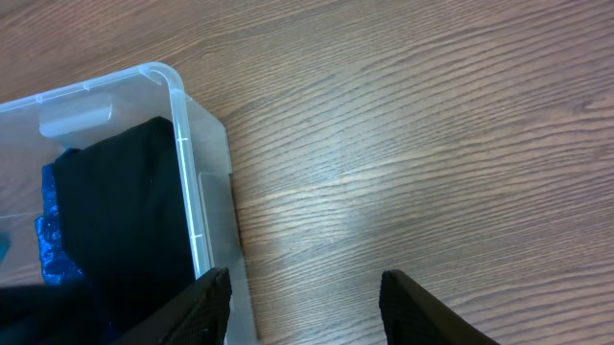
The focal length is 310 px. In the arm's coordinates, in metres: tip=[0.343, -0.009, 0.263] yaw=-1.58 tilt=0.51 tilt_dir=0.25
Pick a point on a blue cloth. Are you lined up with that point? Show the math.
Blue cloth: at (60, 269)
Going straight down, the gripper lands at: (338, 215)
Gap right in the picture ≈ -0.315 m
Gap up in the picture ≈ -0.066 m
Picture right, in the arm's axes = (cos(yaw), sin(yaw)) = (cos(-1.58), sin(-1.58)) = (-0.009, -1.000)
Picture up, in the arm's axes = (-sin(yaw), cos(yaw)) = (1.000, -0.009)
Move = gap right · picture right + gap up · picture up = -0.315 · (-0.009, -1.000) + (-0.066) · (1.000, -0.009) = (-0.063, 0.316) m
Target = tip + move = (0.343, -0.009) + (-0.063, 0.316) = (0.280, 0.307) m
Distance to move = √((-0.063)² + 0.316²) = 0.322 m
Lined up (within 0.02 m)? 0.322 ≥ 0.02, so no
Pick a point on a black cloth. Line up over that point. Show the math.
Black cloth: at (118, 182)
Going straight down, the gripper lands at: (338, 215)
Gap right in the picture ≈ -0.236 m
Gap up in the picture ≈ 0.035 m
Picture right, in the arm's axes = (cos(yaw), sin(yaw)) = (cos(-1.58), sin(-1.58)) = (-0.009, -1.000)
Picture up, in the arm's axes = (-sin(yaw), cos(yaw)) = (1.000, -0.009)
Move = gap right · picture right + gap up · picture up = -0.236 · (-0.009, -1.000) + 0.035 · (1.000, -0.009) = (0.037, 0.236) m
Target = tip + move = (0.343, -0.009) + (0.037, 0.236) = (0.380, 0.227) m
Distance to move = √(0.037² + 0.236²) = 0.239 m
Lined up to begin with (within 0.02 m)? 0.239 ≥ 0.02, so no
